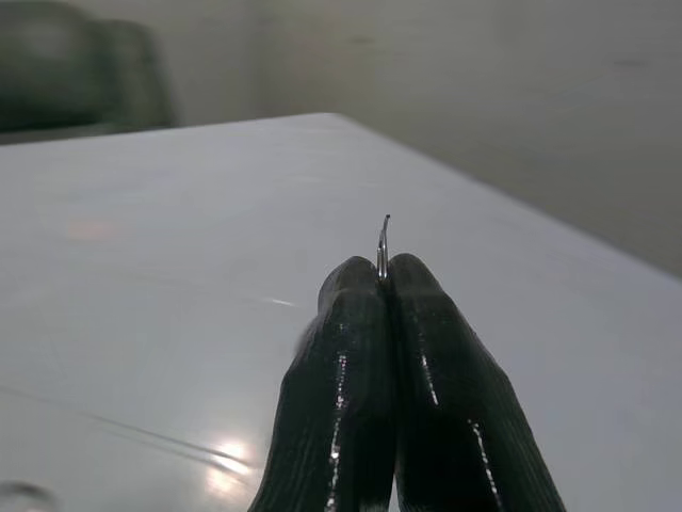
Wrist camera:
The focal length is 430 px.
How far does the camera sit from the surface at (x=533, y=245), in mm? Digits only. 362
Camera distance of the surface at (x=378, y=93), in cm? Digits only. 87
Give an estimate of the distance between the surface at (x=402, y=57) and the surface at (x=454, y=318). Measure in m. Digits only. 0.84
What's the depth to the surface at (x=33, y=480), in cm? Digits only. 19
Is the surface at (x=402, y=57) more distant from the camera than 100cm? No.
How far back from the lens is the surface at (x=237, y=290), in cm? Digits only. 32
